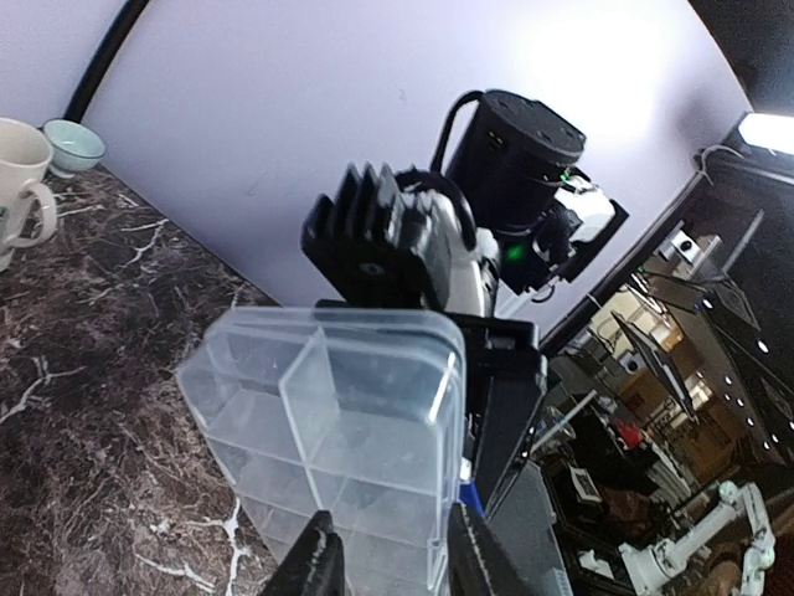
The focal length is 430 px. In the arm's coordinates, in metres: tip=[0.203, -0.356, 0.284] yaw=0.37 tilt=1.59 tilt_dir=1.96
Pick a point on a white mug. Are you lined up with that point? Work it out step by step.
White mug: at (29, 170)
Where the gripper would land if lowered vertically: (396, 525)
Error right in the picture ≈ -0.303 m
Error up in the picture ≈ 0.225 m
Picture right, in the arm's axes = (cos(yaw), sin(yaw)) = (cos(0.37), sin(0.37)) = (0.932, 0.362)
Picture up, in the arm's axes = (-sin(yaw), cos(yaw)) = (-0.362, 0.932)
Move = error right × picture right + error up × picture up = -0.303 × (0.932, 0.362) + 0.225 × (-0.362, 0.932) = (-0.364, 0.100) m
Goal = tip + move = (0.203, -0.356) + (-0.364, 0.100) = (-0.161, -0.256) m
Length of the move = √((-0.364)² + 0.100²) = 0.377 m
Lined up (within 0.02 m)? 0.377 ≥ 0.02, so no
